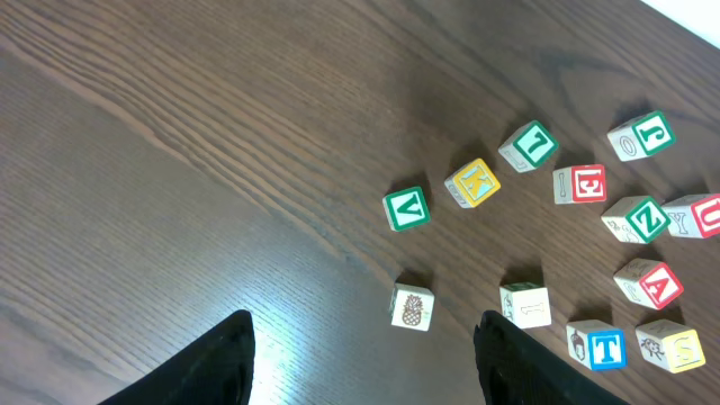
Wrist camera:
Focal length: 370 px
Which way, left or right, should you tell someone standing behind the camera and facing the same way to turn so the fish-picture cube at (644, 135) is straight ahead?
Right.

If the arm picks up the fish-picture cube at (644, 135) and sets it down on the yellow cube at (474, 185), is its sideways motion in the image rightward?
No.

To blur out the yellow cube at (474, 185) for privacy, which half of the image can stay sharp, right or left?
Left.

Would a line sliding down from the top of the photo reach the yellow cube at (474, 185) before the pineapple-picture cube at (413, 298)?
Yes.

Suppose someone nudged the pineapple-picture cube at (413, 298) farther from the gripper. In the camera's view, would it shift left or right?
Right.

